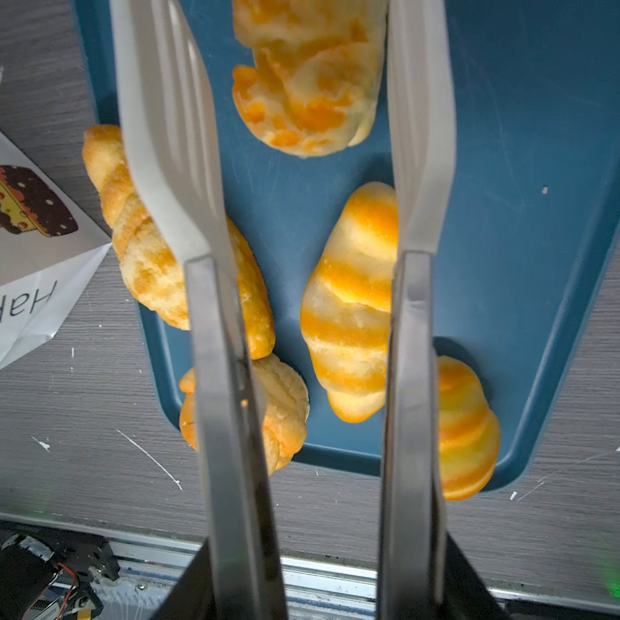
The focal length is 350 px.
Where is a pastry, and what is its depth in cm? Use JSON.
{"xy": [347, 293], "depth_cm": 17.4}
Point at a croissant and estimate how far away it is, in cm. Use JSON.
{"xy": [151, 269], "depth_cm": 17.4}
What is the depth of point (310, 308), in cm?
18.4
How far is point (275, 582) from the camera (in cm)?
6.9
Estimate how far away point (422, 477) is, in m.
0.06
